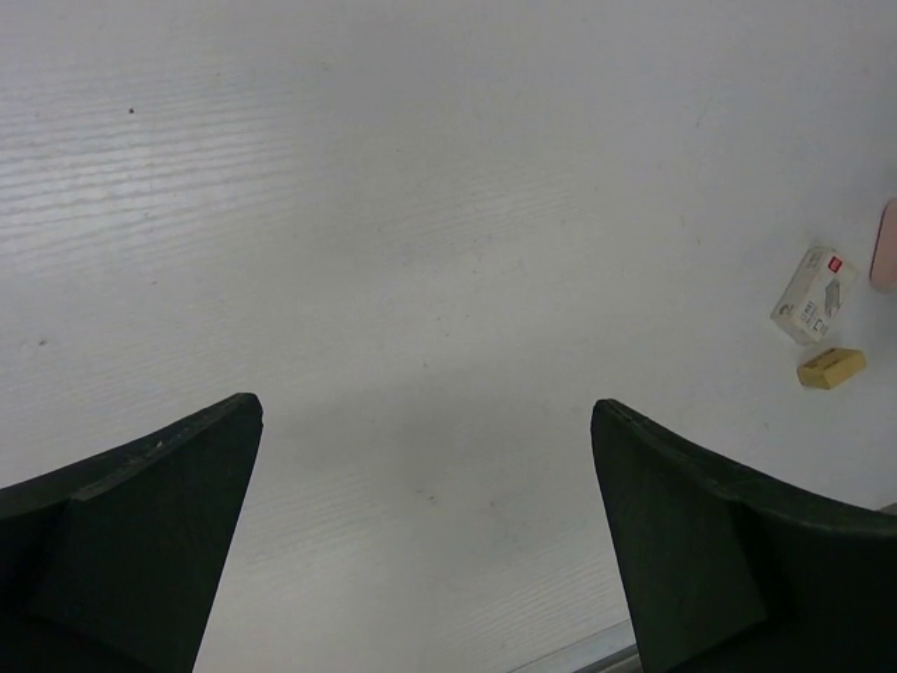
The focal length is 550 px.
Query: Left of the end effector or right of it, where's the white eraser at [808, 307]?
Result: right
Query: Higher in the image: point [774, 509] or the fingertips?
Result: the fingertips
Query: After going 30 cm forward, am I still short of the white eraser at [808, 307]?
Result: no
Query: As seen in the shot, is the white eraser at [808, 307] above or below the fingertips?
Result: above
